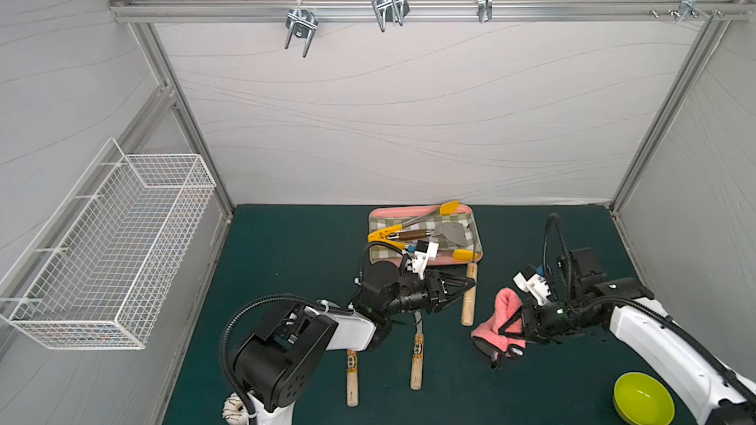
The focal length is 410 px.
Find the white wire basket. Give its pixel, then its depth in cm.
(102, 272), 69.3 cm
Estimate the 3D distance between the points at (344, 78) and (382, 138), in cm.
19.5
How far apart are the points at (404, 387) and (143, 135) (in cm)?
74.6
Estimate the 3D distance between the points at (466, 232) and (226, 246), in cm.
67.7
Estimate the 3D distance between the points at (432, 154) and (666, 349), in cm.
79.1
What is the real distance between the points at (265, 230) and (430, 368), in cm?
62.4
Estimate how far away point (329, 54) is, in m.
0.908
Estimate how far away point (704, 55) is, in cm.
90.5
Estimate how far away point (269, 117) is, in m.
1.030
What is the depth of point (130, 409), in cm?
81.7
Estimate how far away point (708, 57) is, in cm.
90.8
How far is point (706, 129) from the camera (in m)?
0.921
